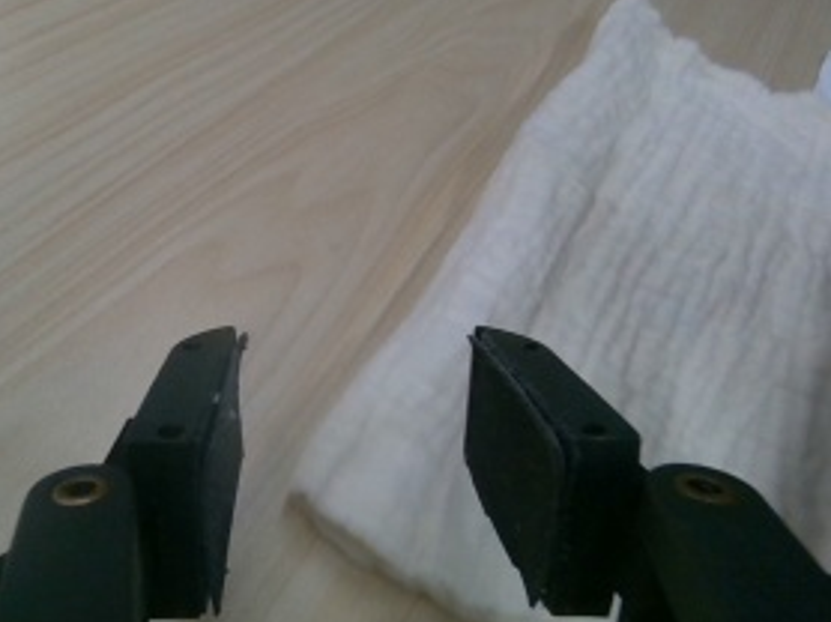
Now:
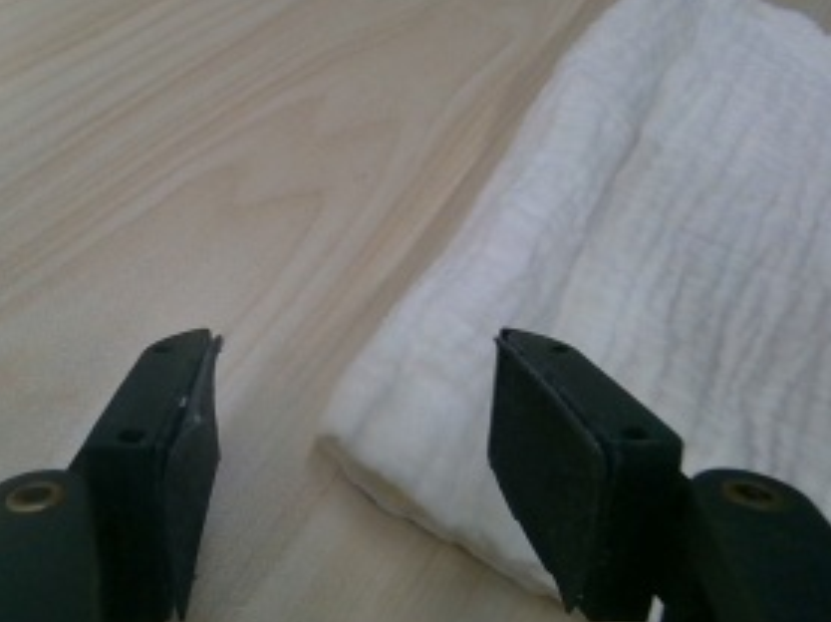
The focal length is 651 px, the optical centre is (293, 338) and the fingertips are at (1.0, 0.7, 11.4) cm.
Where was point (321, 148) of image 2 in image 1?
[298, 221]
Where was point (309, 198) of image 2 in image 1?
[286, 271]
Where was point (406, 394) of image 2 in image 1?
[370, 452]
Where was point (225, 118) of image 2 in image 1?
[208, 195]
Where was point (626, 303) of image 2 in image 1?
[583, 357]
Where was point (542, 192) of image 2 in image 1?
[500, 257]
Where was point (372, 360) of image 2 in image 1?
[339, 419]
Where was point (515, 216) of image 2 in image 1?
[474, 281]
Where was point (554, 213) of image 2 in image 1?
[511, 277]
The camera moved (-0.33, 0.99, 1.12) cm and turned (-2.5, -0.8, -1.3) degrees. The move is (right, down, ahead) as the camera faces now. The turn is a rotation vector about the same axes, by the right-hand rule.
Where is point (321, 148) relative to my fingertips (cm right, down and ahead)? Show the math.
Match in image 1: (298, 221)
Lens distortion: small
Without the rotation = (298, 221) rotated by (2.5, 0.8, 1.3) degrees = (310, 192)
Parallax in y = 192 - 148 = 44 px
Pixels from centre = 192 - 338 = -146 px
Depth = (focal length * move down - pixels from centre * move ahead) / parallax = (651 * 0.99 - (-146) * 1.12) / 44 = (644.49 - (-163.52)) / 44 = 808.01 / 44 = 18.4 cm
Right of the camera = (x - centre x) * depth / focal length = (321 - 293) * 18.4 / 651 = 0.8 cm
Down from the camera = (y - centre y) * depth / focal length = (148 - 338) * 18.4 / 651 = -5.4 cm
Offset = (right, down, depth) - fingertips = (0.8, -5.4, 18.4) - (1.0, 0.7, 11.4) = (-0.2, -6.1, 7.0) cm
Would the fingertips close on that exact spot? no
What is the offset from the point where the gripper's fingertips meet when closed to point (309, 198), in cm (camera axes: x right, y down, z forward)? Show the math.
Match in image 1: (286, 271)
Lens distortion: small
Without the rotation = (286, 271) rotated by (2.5, 0.8, 1.3) degrees = (297, 242)
Parallax in y = 242 - 198 = 44 px
Pixels from centre = 242 - 338 = -96 px
Depth = (focal length * move down - pixels from centre * move ahead) / parallax = (651 * 0.99 - (-96) * 1.12) / 44 = (644.49 - (-107.52)) / 44 = 752.01 / 44 = 17.1 cm
Right of the camera = (x - centre x) * depth / focal length = (309 - 293) * 17.1 / 651 = 0.4 cm
Down from the camera = (y - centre y) * depth / focal length = (198 - 338) * 17.1 / 651 = -3.7 cm
Offset = (right, down, depth) - fingertips = (0.4, -3.7, 17.1) - (1.0, 0.7, 11.4) = (-0.6, -4.4, 5.7) cm
Would the fingertips close on that exact spot? no
